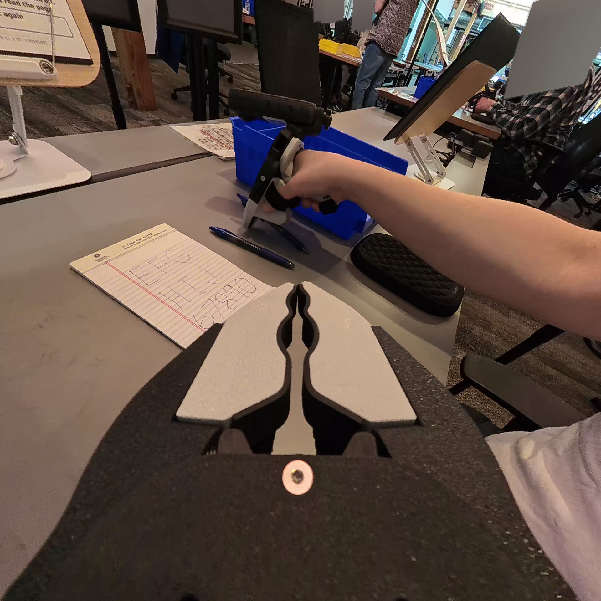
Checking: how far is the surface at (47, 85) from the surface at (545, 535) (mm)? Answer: Estimated: 684 mm.
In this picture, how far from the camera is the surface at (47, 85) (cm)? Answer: About 30.6 cm.
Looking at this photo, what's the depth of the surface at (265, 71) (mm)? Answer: It's 1016 mm away.
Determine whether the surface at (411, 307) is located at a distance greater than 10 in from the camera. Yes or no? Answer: yes
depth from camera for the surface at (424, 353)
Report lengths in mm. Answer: Maybe 319 mm.
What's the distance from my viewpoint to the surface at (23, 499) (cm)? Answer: 16.1 cm, roughly.
